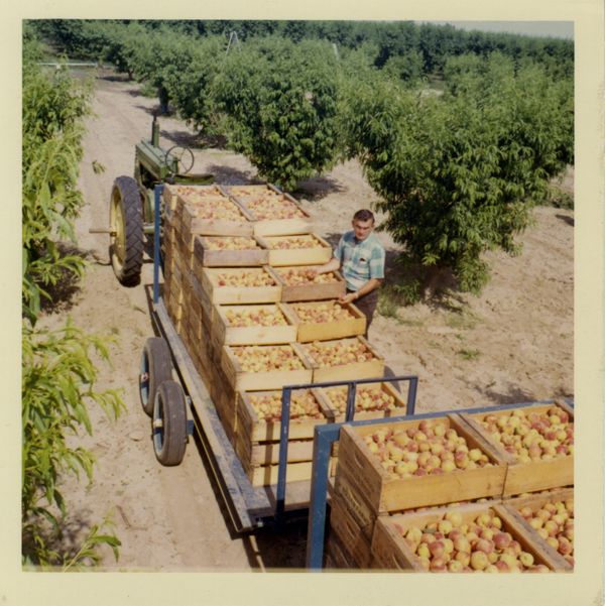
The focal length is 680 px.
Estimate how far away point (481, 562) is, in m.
3.686
